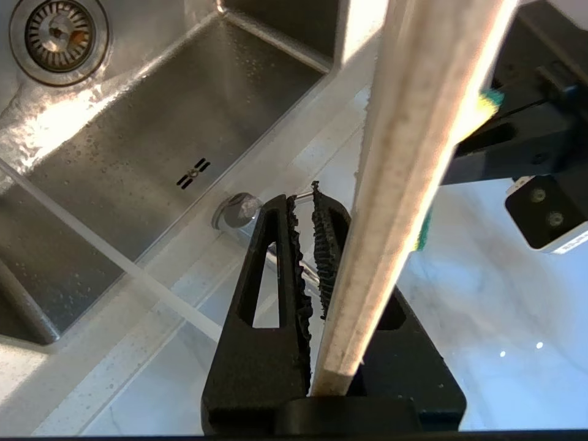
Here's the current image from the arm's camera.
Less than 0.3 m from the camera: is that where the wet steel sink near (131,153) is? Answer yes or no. no
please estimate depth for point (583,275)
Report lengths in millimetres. roughly 549 mm
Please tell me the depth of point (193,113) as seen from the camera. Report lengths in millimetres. roughly 526 mm
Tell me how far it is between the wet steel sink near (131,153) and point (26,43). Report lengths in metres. roughly 0.161 m
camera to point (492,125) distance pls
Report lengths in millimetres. roughly 165 mm
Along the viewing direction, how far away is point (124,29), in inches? roughly 19.1 in
